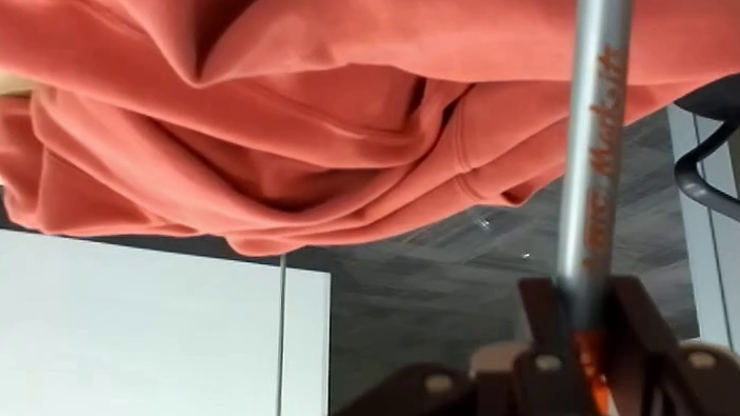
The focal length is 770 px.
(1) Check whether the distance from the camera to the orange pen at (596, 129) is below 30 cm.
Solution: Yes.
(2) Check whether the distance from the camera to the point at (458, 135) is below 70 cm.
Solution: Yes.
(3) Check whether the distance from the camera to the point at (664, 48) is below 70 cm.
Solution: Yes.
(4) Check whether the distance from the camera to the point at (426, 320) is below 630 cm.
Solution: Yes.
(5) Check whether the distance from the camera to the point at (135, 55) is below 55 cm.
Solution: Yes.
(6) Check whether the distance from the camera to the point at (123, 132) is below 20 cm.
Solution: No.
